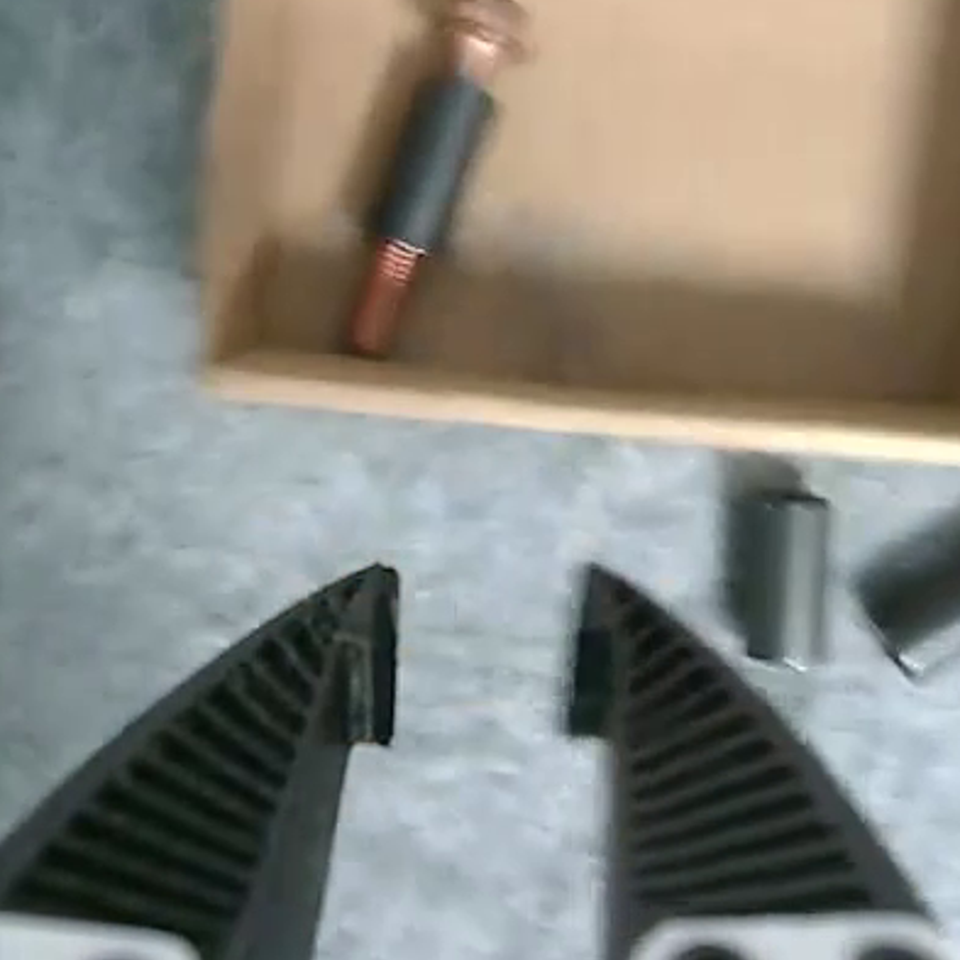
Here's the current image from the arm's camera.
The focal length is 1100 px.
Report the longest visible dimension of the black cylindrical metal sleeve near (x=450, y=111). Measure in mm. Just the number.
33
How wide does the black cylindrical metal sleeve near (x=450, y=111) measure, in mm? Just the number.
14
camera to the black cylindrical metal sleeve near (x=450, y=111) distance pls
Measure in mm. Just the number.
212
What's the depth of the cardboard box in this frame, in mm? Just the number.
229
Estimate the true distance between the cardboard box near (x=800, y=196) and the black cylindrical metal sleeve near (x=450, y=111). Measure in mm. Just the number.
76
